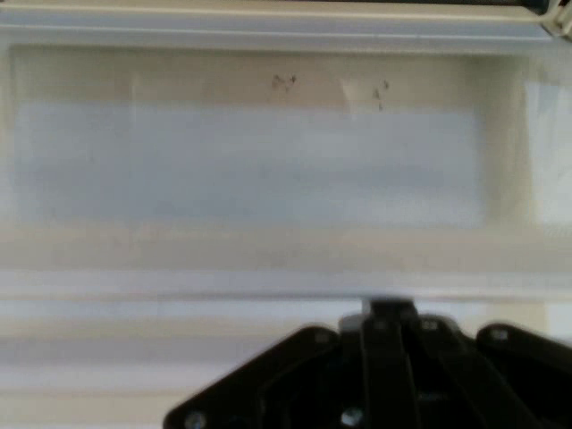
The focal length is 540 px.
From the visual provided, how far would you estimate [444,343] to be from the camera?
12.6cm

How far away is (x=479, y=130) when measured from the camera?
392mm

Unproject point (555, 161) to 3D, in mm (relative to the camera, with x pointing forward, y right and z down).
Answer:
(384, 189, -37)

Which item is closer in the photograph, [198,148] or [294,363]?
[294,363]

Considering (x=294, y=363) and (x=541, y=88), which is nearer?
(x=294, y=363)

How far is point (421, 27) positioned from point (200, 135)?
167 mm

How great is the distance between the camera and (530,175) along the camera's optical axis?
379 mm

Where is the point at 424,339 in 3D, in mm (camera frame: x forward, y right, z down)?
(129, 33, 30)

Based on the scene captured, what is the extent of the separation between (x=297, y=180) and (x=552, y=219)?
0.570 ft

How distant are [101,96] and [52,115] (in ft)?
0.119

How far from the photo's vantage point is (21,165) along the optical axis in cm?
36.9

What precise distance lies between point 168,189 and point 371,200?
0.137m

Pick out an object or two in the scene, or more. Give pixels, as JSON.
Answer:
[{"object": "door glass", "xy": [269, 152]}, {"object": "handle", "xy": [180, 269]}]

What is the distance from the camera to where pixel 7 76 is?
1.303 ft

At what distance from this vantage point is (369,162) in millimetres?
379

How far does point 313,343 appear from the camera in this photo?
127 millimetres

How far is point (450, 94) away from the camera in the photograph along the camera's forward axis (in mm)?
404
